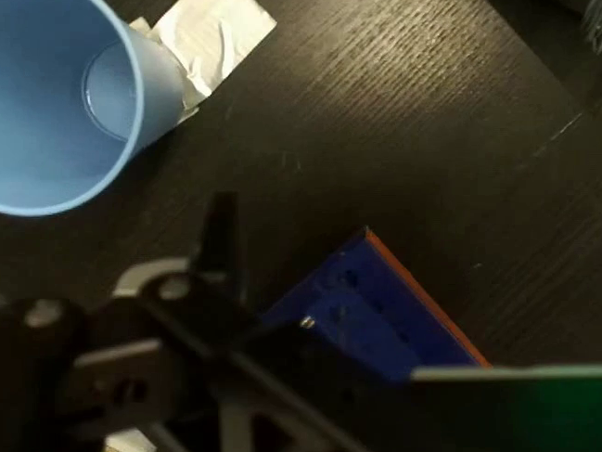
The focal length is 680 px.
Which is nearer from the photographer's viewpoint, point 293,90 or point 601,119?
point 293,90

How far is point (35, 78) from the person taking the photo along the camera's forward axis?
32.5 centimetres

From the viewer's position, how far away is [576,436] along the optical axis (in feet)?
0.28

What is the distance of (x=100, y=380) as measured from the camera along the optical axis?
10.3cm

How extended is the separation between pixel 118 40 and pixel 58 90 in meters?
0.04

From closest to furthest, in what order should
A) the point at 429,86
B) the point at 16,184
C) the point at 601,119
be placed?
the point at 16,184
the point at 429,86
the point at 601,119

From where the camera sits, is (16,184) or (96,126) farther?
(96,126)

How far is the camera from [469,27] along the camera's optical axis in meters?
0.36

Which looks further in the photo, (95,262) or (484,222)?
(95,262)

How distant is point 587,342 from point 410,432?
0.35 metres

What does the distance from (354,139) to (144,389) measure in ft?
0.94

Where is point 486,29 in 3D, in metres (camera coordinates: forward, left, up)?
(0.359, -0.101, 0.107)

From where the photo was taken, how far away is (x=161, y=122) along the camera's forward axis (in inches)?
12.33

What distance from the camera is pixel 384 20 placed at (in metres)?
0.36

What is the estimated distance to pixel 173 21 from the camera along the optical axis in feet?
1.22

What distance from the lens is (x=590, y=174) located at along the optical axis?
36.8 cm

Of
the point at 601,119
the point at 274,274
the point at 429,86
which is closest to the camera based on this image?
the point at 429,86

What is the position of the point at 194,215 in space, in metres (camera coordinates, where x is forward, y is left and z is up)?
(0.395, 0.061, 0.006)

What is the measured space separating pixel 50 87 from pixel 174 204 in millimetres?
95

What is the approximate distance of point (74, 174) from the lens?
0.30 meters

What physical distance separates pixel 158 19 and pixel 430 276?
21.1 centimetres

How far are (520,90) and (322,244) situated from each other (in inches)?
5.52

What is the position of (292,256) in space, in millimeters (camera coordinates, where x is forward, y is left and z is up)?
(394, 5, -17)
